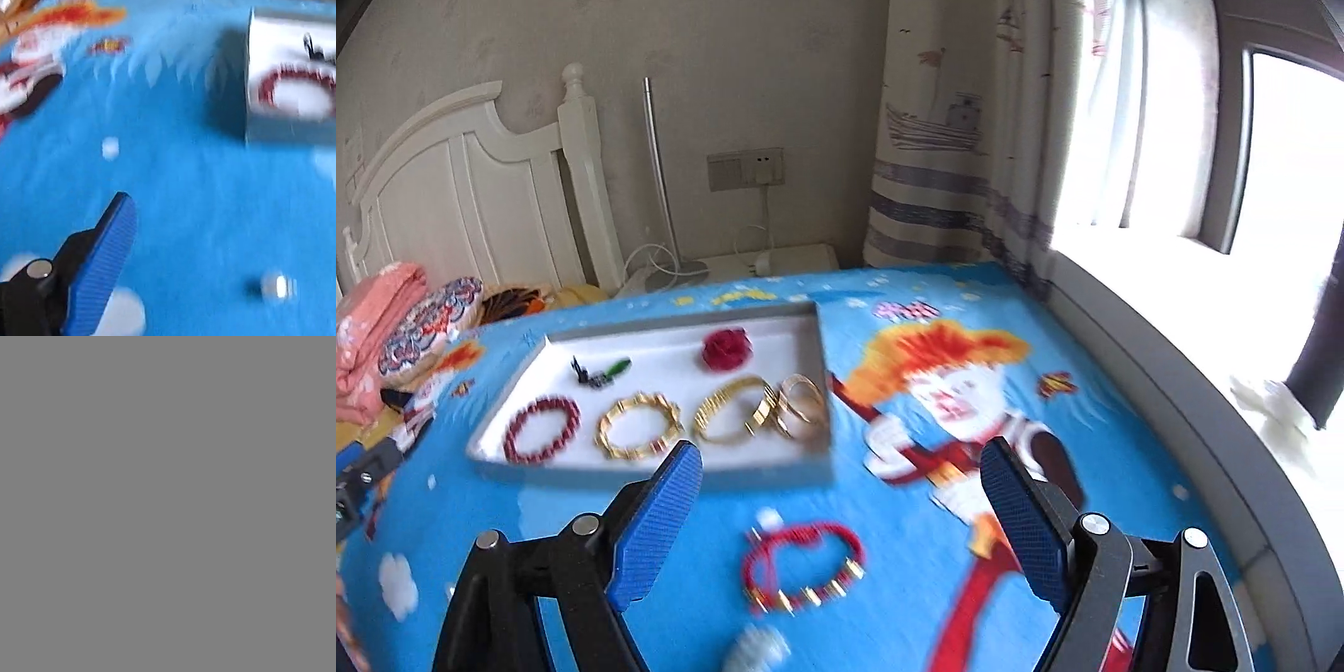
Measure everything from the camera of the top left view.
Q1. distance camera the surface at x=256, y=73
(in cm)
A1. approx. 29.5 centimeters

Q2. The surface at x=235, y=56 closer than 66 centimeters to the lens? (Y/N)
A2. Y

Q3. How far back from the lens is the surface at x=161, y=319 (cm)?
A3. approx. 17.5 centimeters

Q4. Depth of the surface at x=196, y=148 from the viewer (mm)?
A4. approx. 252 millimeters

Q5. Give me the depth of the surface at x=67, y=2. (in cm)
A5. approx. 43.2 centimeters

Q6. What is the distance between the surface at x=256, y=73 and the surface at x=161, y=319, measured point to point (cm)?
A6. approx. 21.9 centimeters

